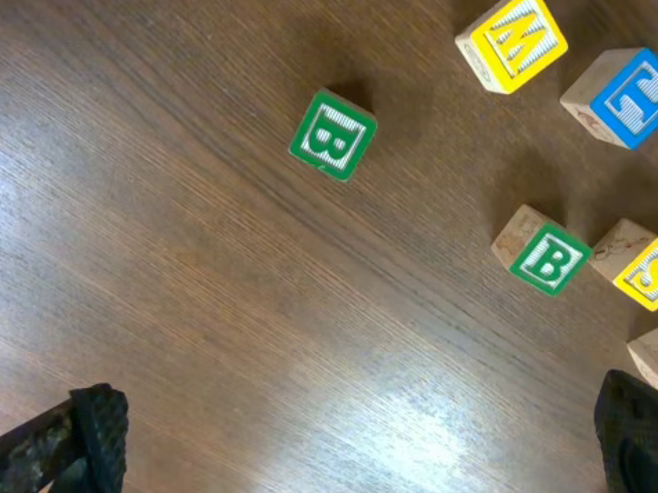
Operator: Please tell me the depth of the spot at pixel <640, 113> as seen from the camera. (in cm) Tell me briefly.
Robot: It's roughly 18cm from the lens.
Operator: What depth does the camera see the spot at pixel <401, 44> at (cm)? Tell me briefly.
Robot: Roughly 21cm from the viewpoint.
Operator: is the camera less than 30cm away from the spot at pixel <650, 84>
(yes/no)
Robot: yes
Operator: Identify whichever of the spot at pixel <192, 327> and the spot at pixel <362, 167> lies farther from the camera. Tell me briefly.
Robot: the spot at pixel <192, 327>
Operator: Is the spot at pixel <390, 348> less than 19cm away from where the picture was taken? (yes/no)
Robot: no
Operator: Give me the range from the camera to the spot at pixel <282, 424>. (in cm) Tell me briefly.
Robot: Approximately 30cm.
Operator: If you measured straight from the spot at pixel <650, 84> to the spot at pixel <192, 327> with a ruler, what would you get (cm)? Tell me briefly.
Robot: Somewhere around 26cm.
